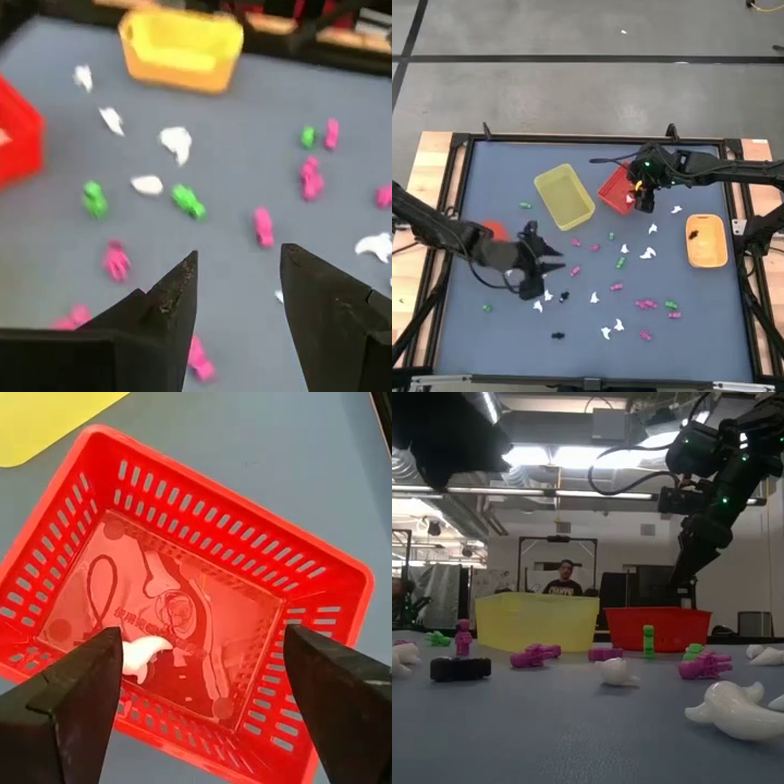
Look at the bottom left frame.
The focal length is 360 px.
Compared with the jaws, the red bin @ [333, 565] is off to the right.
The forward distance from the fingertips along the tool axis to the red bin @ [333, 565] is 68 mm.
